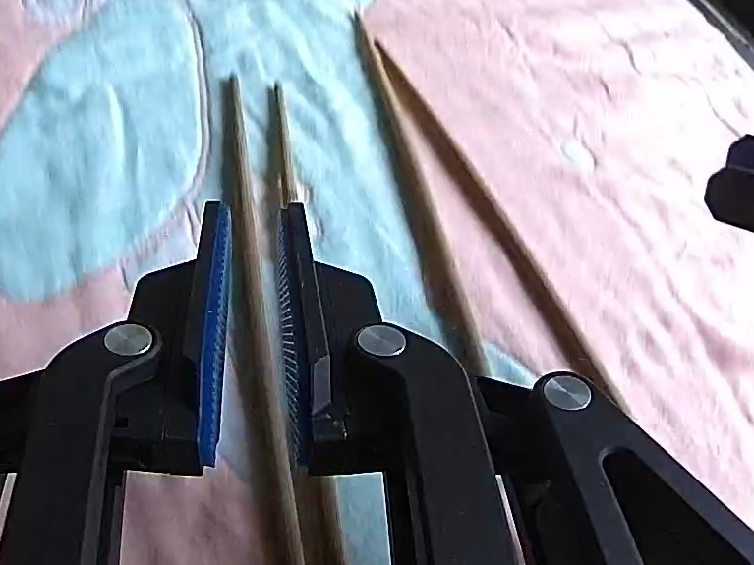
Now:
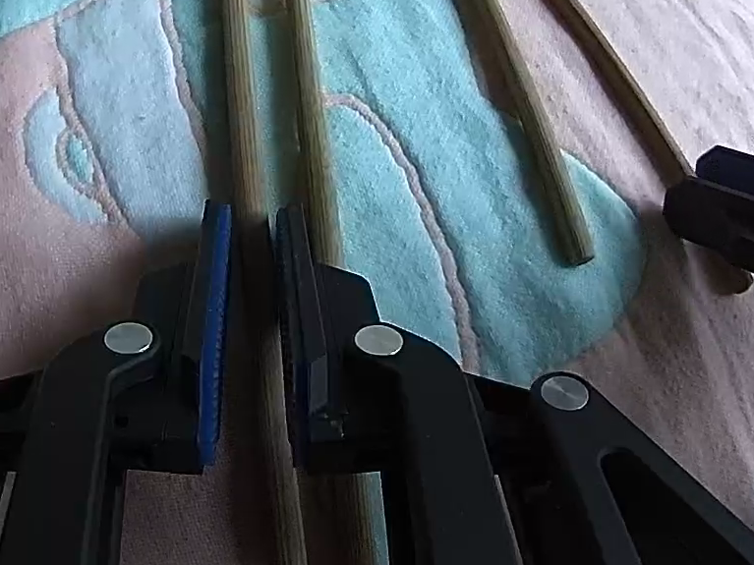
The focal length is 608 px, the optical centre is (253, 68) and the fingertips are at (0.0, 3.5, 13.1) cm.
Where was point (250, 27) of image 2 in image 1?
[262, 268]
